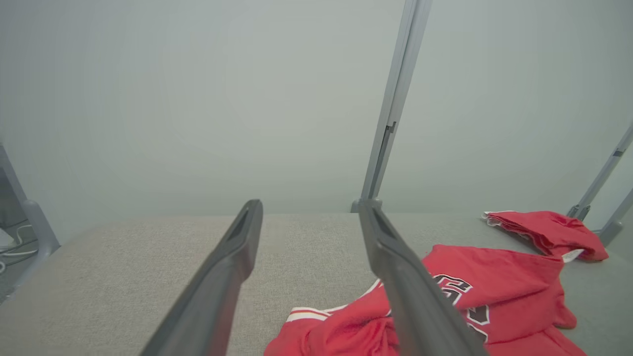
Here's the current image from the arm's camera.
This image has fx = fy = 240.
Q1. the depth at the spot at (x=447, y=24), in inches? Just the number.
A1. 23.9

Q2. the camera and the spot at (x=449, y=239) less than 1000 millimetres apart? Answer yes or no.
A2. yes

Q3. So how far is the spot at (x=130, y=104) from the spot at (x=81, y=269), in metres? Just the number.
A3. 0.414

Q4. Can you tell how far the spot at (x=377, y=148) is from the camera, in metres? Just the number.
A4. 0.745

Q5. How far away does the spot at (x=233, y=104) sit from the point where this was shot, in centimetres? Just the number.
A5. 60.7

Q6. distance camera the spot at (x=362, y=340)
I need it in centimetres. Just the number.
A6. 20.9

